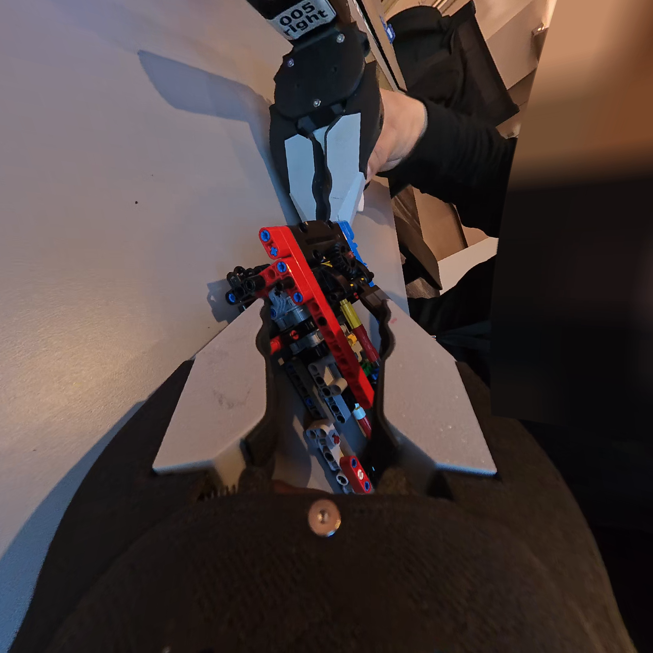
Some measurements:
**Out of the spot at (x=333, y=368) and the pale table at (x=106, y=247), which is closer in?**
the pale table at (x=106, y=247)

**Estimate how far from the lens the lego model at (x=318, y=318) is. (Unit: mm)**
138 millimeters

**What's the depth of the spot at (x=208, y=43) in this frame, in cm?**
22.5 centimeters

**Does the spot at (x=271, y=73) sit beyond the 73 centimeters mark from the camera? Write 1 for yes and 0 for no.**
0

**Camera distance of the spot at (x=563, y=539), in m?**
0.050 meters

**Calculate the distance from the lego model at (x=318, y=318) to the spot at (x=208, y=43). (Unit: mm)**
262 millimeters

